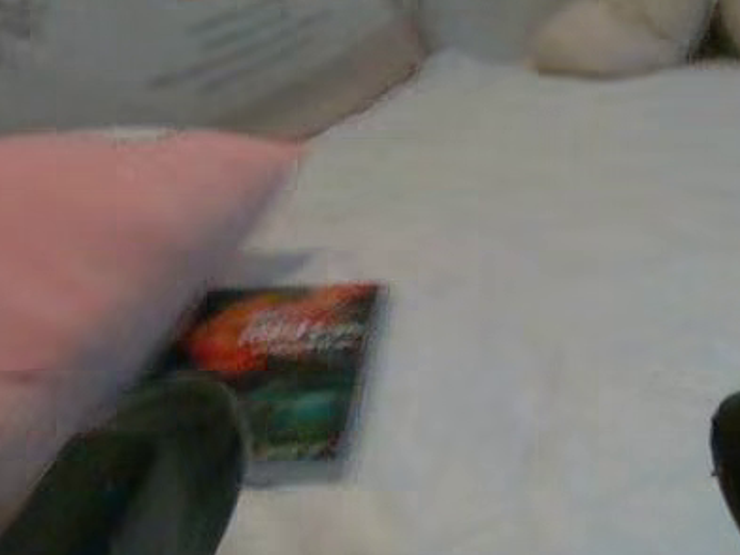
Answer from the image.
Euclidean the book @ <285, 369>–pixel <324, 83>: 681 mm.
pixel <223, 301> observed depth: 556 mm.
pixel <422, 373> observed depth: 480 mm.
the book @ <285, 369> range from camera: 471 mm.
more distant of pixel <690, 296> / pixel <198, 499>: Pixel <690, 296>.
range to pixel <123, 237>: 460 mm.
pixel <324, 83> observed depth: 1074 mm.
